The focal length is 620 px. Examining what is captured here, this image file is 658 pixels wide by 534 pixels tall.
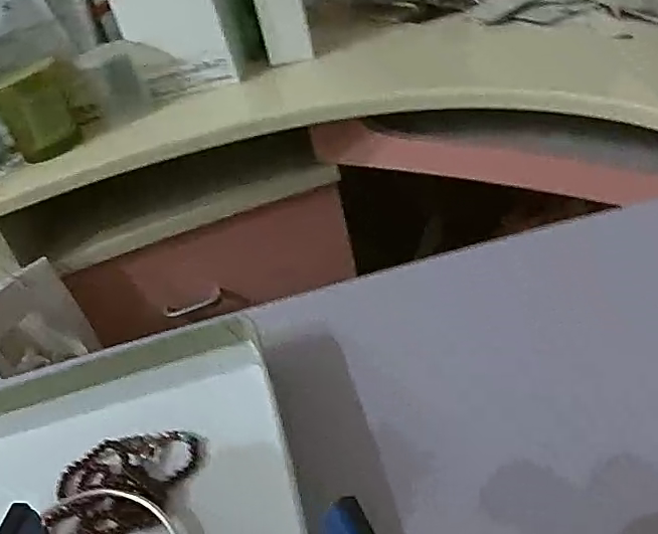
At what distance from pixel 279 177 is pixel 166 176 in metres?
0.130

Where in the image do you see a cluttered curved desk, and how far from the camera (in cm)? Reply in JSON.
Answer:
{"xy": [386, 91], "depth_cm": 56.1}

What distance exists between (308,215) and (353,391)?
1.414 feet

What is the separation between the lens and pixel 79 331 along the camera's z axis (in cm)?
63.4

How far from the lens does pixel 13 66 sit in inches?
22.74

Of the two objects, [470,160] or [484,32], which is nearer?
[470,160]

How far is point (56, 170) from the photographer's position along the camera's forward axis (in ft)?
1.873

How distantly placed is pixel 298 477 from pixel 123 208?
492 millimetres

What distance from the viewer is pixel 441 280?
314 millimetres

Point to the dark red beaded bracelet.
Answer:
(130,462)

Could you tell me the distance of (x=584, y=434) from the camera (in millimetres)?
226

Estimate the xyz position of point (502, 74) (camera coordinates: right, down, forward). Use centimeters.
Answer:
(16.7, -18.0, 54.8)

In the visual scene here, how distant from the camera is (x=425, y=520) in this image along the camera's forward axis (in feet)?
0.691

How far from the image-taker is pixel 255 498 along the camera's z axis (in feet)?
0.748

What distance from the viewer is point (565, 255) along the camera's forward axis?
31.1 centimetres

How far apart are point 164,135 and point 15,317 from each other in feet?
0.789

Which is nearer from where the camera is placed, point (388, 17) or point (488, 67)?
point (488, 67)

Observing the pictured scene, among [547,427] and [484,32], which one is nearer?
[547,427]

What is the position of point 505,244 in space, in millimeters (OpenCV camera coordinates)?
(96, -14, 326)
